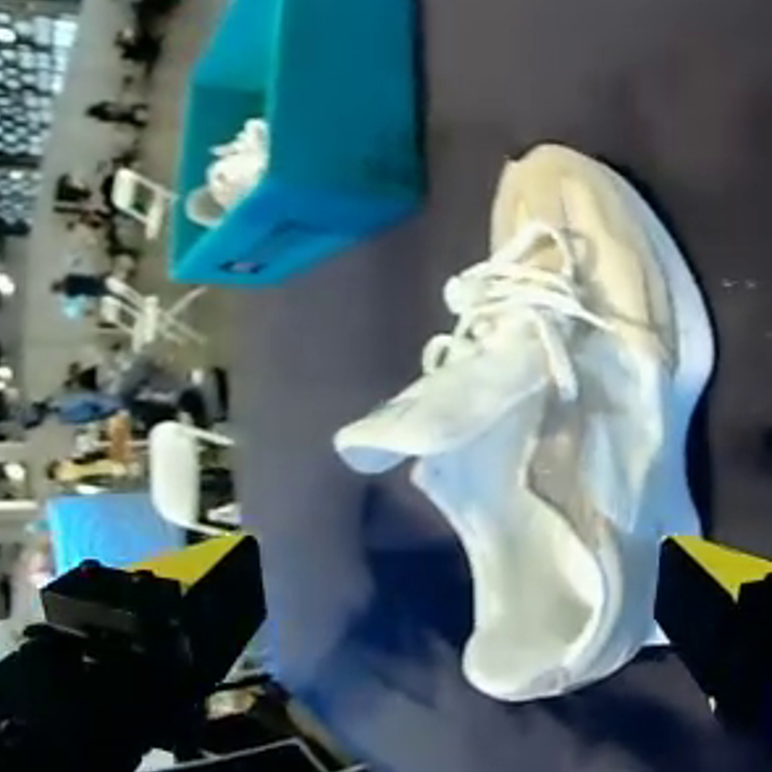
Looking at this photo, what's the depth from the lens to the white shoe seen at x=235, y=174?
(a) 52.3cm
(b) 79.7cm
(a) 52.3cm
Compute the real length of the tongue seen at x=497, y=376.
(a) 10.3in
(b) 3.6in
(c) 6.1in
(b) 3.6in
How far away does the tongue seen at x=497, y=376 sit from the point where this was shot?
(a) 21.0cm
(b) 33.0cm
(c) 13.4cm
(a) 21.0cm
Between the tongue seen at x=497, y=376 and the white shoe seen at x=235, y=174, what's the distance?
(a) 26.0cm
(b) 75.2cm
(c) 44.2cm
(c) 44.2cm
